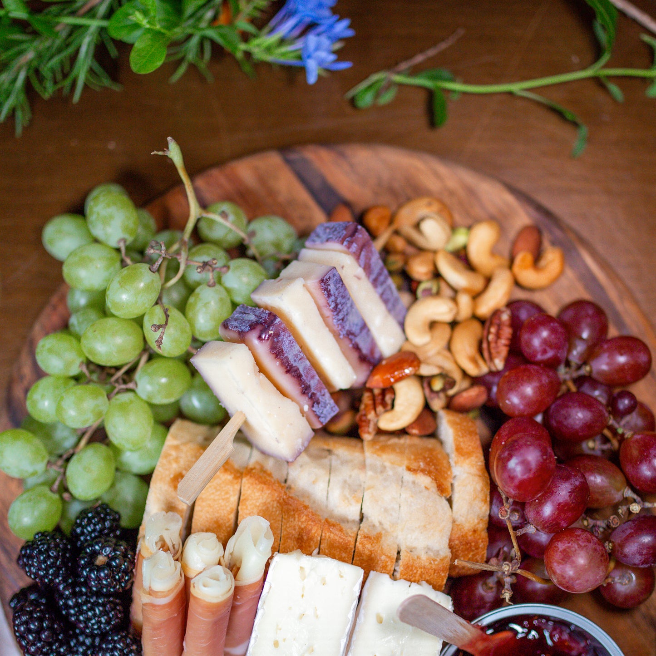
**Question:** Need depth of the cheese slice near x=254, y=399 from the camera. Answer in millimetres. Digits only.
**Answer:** 229

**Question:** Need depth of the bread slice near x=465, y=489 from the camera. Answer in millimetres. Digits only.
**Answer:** 242

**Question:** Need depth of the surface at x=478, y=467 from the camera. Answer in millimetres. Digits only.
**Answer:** 245

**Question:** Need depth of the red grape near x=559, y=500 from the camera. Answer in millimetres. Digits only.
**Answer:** 229

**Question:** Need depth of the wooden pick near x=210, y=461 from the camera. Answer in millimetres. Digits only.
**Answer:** 223

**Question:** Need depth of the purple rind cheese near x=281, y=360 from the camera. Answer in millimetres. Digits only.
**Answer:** 230

